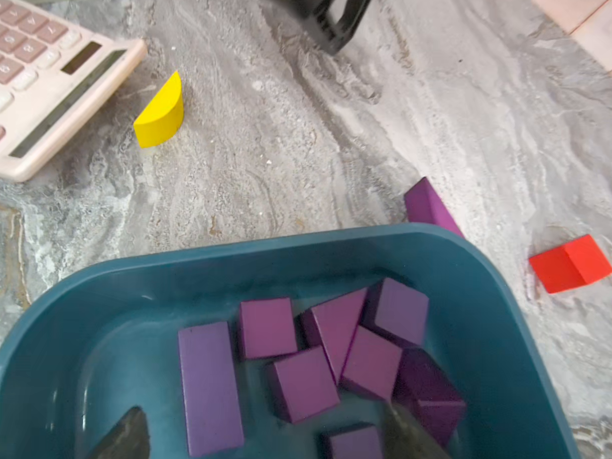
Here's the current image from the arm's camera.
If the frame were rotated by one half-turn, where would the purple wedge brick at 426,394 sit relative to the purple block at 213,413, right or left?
left
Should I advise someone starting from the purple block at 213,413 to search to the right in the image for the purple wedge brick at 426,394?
yes
